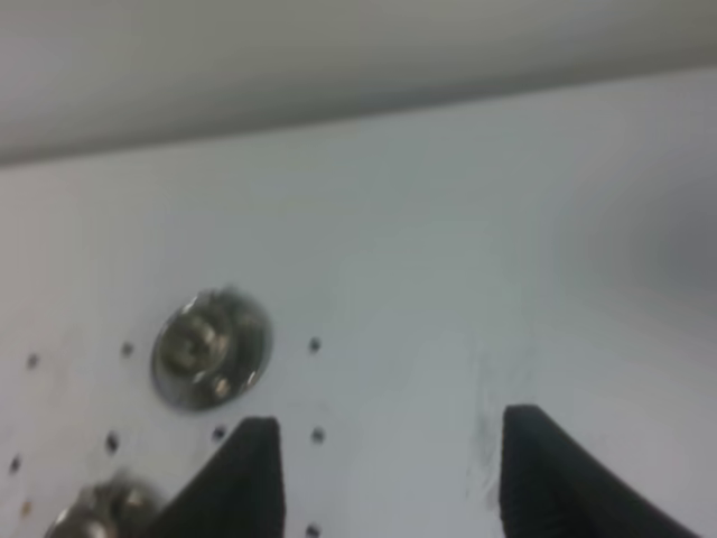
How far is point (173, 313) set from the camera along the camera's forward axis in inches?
22.21

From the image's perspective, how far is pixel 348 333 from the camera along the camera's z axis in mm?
524

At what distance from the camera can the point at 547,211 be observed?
20.94 inches

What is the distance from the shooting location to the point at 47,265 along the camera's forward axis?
61.3 cm

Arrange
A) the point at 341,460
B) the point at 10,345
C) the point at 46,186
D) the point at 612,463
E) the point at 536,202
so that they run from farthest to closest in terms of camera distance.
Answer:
the point at 46,186 > the point at 10,345 > the point at 536,202 > the point at 341,460 > the point at 612,463

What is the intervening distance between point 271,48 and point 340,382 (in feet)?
0.93

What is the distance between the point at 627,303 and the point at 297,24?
1.088 feet

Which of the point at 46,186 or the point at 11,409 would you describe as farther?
the point at 46,186

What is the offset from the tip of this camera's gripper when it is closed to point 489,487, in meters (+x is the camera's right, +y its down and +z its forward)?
(0.083, 0.114, 0.337)

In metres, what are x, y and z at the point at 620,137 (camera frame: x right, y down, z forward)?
(0.205, -0.106, 0.544)

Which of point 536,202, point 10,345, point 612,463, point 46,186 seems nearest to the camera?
point 612,463

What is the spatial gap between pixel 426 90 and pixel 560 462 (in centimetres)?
55.6

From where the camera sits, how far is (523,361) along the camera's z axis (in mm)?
487

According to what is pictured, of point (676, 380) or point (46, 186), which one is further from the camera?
point (46, 186)

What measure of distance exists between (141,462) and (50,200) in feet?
0.91

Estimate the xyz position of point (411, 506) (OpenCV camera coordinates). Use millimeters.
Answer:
(34, 158, 461)

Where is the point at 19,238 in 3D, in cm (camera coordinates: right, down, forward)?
(-31.4, -3.0, 63.3)

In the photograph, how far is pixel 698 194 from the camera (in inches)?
20.14

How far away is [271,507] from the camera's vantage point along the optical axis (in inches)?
4.54

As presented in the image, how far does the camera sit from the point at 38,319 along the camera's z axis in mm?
589

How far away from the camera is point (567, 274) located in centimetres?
50.7

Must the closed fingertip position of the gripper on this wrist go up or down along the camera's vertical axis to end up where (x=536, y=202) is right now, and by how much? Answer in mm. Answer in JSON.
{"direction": "up", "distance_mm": 84}

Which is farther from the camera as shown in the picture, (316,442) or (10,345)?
(10,345)

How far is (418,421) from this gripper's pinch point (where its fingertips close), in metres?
0.37

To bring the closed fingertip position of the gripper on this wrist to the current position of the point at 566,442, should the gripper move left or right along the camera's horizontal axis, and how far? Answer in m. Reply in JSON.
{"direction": "right", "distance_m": 0.028}

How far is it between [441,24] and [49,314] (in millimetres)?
408

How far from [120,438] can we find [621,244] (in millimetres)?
405
